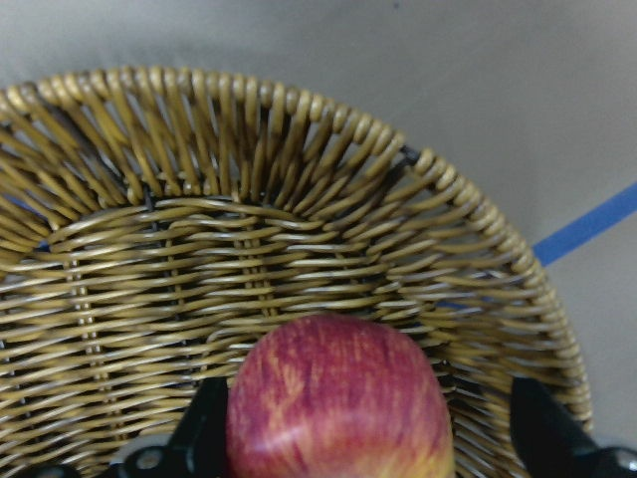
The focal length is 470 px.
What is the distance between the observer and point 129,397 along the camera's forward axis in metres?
0.184

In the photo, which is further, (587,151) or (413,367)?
(587,151)

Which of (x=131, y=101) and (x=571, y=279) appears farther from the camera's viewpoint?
(x=571, y=279)

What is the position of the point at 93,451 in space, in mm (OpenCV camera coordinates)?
(-93, 85, 185)

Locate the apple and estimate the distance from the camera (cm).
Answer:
[338, 398], 11.3 cm

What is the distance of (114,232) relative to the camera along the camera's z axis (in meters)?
0.162

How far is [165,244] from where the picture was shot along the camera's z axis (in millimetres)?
167

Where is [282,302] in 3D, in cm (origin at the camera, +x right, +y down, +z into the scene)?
(-1.7, 2.4, 17.5)

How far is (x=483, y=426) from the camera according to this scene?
0.187m

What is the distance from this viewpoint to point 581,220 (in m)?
0.180

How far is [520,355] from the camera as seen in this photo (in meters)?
0.164

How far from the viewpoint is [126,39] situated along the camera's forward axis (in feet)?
0.497

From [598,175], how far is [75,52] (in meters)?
0.190

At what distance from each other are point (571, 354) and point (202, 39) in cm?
15.8

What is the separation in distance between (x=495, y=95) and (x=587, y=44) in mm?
35

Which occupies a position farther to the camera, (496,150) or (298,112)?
(496,150)

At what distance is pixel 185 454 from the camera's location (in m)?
0.104

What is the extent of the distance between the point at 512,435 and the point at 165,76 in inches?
5.37
